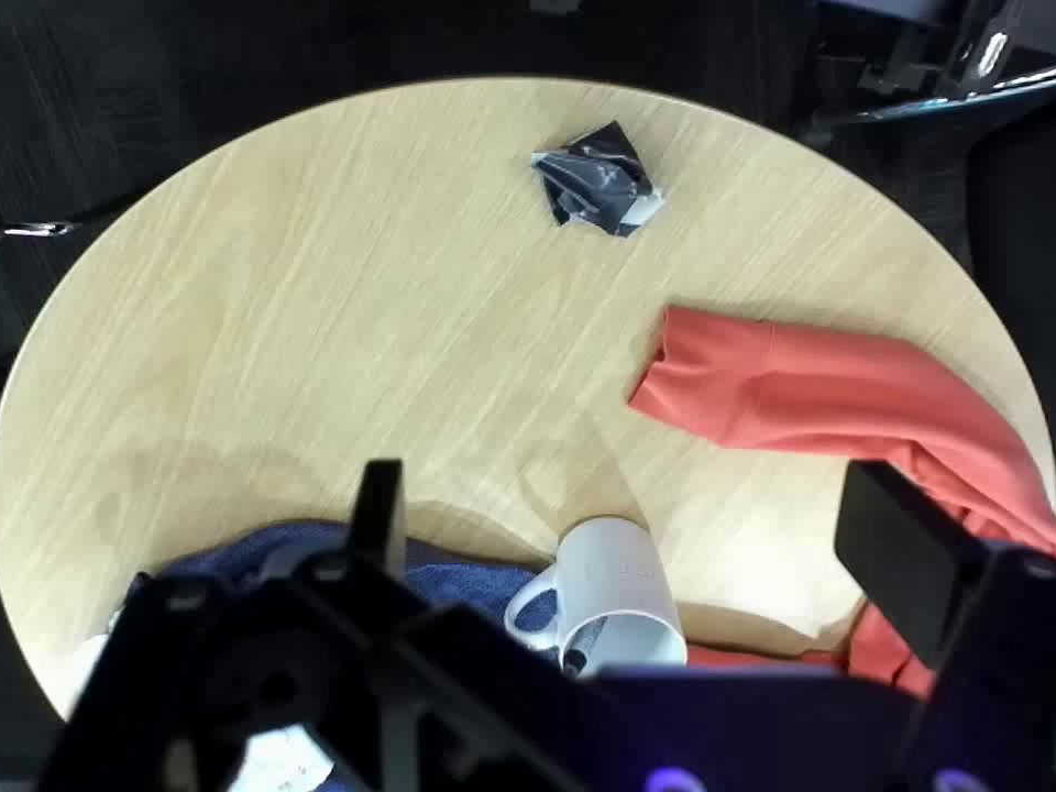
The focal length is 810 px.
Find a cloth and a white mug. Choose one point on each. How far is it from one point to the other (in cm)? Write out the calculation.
Cloth: pixel (766, 386), depth ≈ 58.9 cm
White mug: pixel (605, 575), depth ≈ 59.2 cm
Offset across the image ≈ 18.1 cm
Depth offset = 59.2 - 58.9 = 0.3 cm
Straight-line distance = √(offset across the image² + depth offset²) = √(18.1² + 0.3²) = 18.1 cm
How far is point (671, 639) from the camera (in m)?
0.569
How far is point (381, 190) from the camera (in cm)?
55.4
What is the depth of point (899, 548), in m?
0.137
